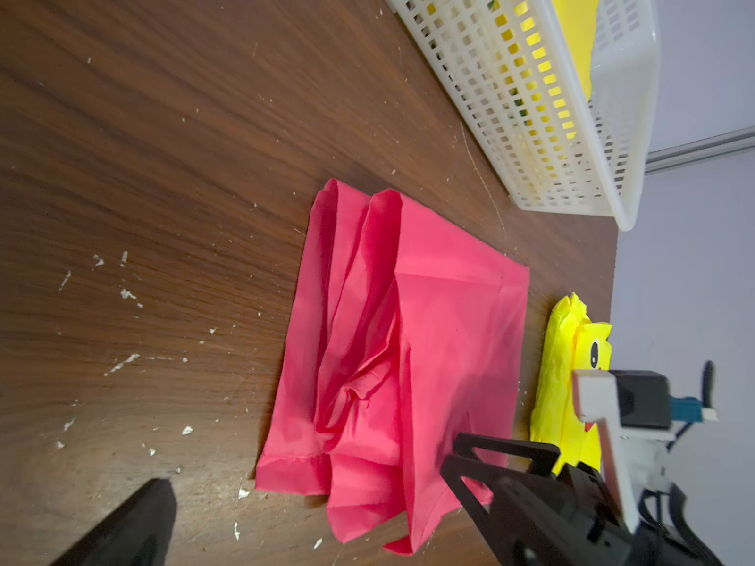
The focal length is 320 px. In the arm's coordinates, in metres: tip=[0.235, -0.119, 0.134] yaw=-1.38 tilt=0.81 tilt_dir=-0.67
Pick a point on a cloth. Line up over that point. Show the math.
Cloth: at (401, 372)
Going straight down, the gripper lands at: (211, 399)
Error right in the picture: about 0.117 m
Error up in the picture: about 0.007 m
Picture right, in the arm's axes = (cos(yaw), sin(yaw)) = (cos(-1.38), sin(-1.38)) = (0.190, -0.982)
Picture up, in the arm's axes = (-sin(yaw), cos(yaw)) = (0.982, 0.190)
Move = error right * picture right + error up * picture up = 0.117 * (0.190, -0.982) + 0.007 * (0.982, 0.190) = (0.029, -0.114) m
New position = tip + move = (0.235, -0.119) + (0.029, -0.114) = (0.264, -0.233) m
Distance to move = sqrt(0.029^2 + (-0.114)^2) = 0.118 m
Lined up already (within 0.02 m)? 0.118 >= 0.02, so no
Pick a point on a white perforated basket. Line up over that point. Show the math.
White perforated basket: at (565, 146)
Going straight down, the gripper lands at: (211, 399)
Error right in the picture: about 0.256 m
Error up in the picture: about 0.178 m
Picture right, in the arm's axes = (cos(yaw), sin(yaw)) = (cos(-1.38), sin(-1.38)) = (0.190, -0.982)
Picture up, in the arm's axes = (-sin(yaw), cos(yaw)) = (0.982, 0.190)
Move = error right * picture right + error up * picture up = 0.256 * (0.190, -0.982) + 0.178 * (0.982, 0.190) = (0.223, -0.218) m
New position = tip + move = (0.235, -0.119) + (0.223, -0.218) = (0.458, -0.337) m
Distance to move = sqrt(0.223^2 + (-0.218)^2) = 0.312 m
Lined up already (within 0.02 m)? 0.312 >= 0.02, so no
